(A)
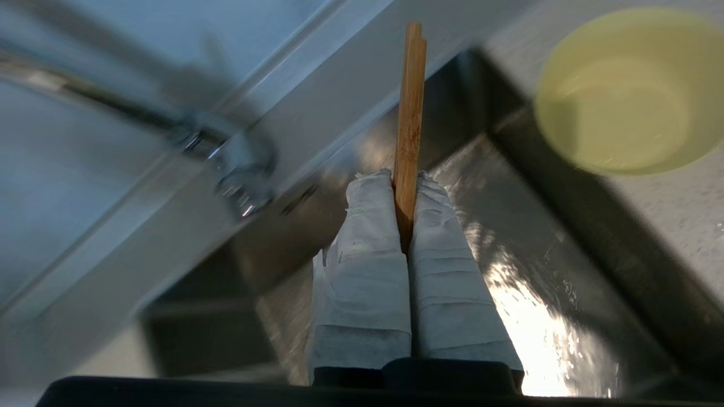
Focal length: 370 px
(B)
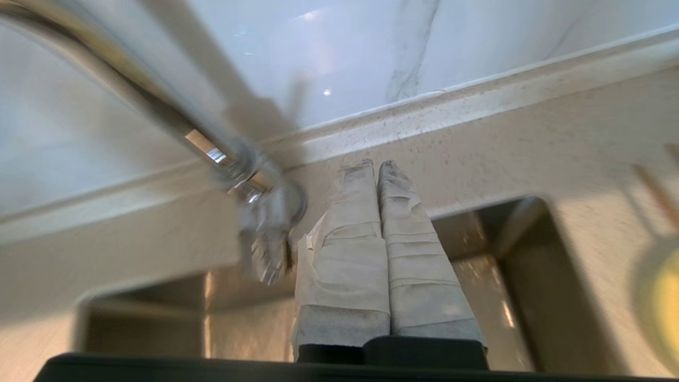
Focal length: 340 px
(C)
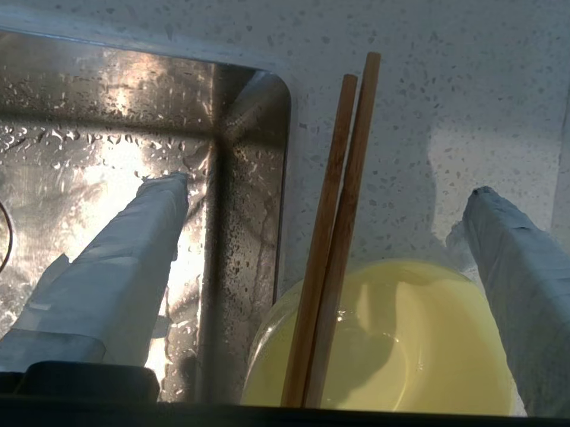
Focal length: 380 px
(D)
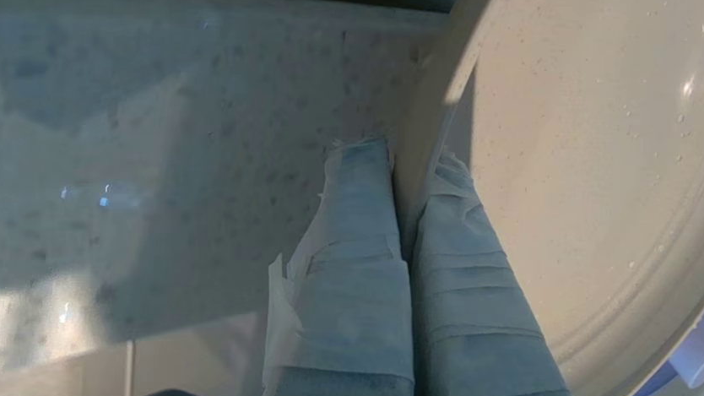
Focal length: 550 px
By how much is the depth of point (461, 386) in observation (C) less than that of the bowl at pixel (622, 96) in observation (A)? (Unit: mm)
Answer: 97 millimetres
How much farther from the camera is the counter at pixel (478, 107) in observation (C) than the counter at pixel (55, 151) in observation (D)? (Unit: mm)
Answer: 88 millimetres
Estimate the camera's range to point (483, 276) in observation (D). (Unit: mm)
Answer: 100 millimetres
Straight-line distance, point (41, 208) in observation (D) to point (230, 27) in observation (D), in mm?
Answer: 66 millimetres
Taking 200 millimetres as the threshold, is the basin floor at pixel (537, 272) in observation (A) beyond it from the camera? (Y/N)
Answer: Y
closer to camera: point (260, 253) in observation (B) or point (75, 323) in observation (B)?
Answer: Point (260, 253) in observation (B)
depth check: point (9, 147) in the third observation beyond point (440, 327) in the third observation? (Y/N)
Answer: Y
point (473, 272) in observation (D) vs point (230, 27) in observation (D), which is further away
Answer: Point (230, 27) in observation (D)
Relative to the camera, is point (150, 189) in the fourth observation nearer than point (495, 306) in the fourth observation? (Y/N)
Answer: N
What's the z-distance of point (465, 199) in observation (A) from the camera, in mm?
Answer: 556 millimetres
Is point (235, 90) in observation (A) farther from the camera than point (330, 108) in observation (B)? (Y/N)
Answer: Y
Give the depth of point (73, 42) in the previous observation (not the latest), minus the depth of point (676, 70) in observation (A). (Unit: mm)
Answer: -96 millimetres
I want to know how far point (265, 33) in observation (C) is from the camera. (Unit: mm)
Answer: 183 millimetres
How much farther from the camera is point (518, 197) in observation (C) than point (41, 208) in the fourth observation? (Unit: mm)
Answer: 89 millimetres
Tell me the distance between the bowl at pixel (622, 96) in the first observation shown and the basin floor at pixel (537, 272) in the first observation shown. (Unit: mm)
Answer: 288 millimetres
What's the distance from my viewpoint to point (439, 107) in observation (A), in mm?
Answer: 432 millimetres
